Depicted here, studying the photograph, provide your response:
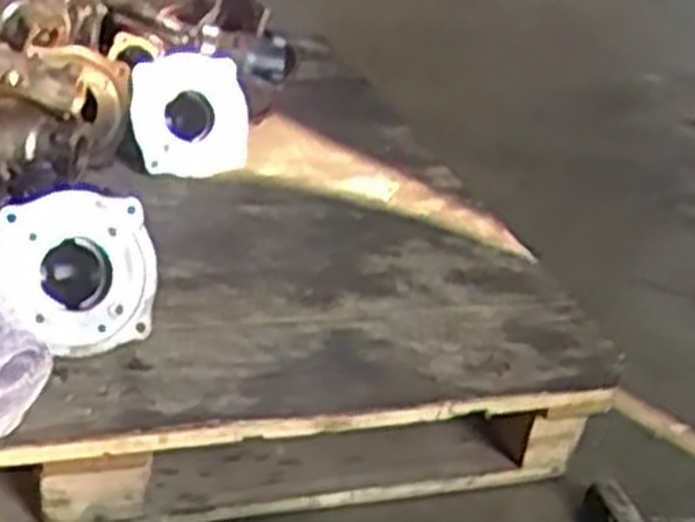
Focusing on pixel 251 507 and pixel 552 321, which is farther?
pixel 552 321

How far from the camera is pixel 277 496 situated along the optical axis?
1075mm

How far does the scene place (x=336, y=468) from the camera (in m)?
1.155

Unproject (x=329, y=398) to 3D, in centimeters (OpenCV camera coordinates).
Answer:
(-1.7, 13.4, 103.0)

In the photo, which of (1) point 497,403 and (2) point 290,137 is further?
(2) point 290,137

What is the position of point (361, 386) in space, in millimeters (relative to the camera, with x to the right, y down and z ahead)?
(14, 127, 1076)

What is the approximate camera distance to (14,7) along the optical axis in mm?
1424

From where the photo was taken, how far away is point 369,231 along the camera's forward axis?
1.371 meters

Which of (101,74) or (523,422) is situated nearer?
(523,422)

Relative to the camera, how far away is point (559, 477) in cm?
118.0

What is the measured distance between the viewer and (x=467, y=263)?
4.257ft

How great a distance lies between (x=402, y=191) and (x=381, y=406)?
547mm

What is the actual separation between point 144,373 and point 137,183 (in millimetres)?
438

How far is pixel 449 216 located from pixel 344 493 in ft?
1.516

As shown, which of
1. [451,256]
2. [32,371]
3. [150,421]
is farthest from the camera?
[451,256]

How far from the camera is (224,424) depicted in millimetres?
968

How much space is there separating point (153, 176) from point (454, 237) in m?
0.412

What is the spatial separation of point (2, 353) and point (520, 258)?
3.500ft

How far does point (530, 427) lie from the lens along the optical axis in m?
1.133

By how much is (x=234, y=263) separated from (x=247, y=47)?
0.445m

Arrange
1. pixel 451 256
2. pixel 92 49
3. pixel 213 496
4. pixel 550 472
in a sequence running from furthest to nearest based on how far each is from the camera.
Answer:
1. pixel 92 49
2. pixel 451 256
3. pixel 550 472
4. pixel 213 496

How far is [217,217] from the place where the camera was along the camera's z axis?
1.386m

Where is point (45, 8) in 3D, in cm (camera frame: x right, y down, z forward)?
(-42.0, -35.1, 145.7)
